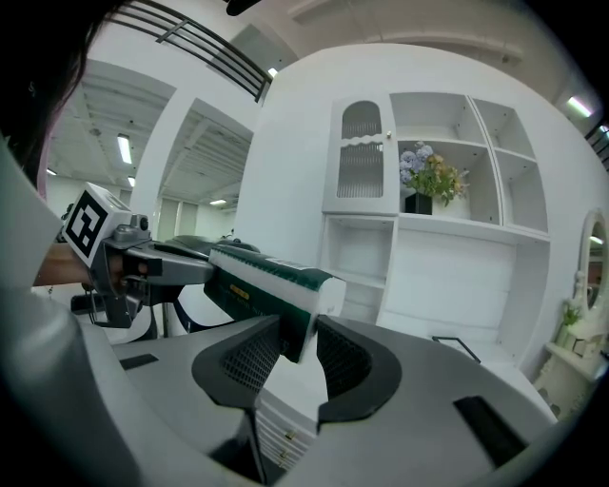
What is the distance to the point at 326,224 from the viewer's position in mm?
599

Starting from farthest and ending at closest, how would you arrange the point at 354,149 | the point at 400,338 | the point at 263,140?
the point at 263,140, the point at 354,149, the point at 400,338

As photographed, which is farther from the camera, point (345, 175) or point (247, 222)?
point (247, 222)

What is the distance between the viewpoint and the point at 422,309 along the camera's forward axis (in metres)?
0.548

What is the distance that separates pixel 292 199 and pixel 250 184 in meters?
0.625

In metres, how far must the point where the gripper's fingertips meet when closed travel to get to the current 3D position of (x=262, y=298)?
0.029

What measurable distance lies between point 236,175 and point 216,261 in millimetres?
3595

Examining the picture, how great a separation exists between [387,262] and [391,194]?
14.11 inches

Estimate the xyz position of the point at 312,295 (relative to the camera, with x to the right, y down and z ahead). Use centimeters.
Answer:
(0.6, 3.6, 9.7)

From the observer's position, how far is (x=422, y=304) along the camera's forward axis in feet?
1.801

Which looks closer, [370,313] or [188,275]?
[188,275]

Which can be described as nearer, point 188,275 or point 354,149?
point 188,275

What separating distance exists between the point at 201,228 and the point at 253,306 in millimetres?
6830

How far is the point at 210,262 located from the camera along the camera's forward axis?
0.498 ft

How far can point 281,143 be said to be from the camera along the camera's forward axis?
3.751 feet

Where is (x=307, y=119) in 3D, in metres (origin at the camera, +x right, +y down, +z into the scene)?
(0.037, -1.046, 0.992)

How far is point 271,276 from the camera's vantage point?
11.0 cm

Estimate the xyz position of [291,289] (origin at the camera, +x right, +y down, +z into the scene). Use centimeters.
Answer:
(-0.9, 3.4, 10.3)

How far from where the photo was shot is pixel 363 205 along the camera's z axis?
19.94 inches

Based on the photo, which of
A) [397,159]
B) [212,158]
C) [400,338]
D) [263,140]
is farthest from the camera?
[212,158]

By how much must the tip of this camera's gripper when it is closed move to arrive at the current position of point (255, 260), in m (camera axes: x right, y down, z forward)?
(-0.035, -0.038, 0.014)

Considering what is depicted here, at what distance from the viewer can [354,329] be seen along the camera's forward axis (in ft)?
0.255

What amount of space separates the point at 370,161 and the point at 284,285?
0.604m

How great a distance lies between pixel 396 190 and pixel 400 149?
20.4 centimetres

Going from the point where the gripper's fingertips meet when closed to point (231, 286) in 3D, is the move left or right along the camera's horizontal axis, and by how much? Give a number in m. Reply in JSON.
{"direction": "left", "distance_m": 0.063}

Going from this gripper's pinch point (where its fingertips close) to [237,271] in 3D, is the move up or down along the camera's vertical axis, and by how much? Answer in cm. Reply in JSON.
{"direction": "up", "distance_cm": 2.7}

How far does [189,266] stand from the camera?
0.128 metres
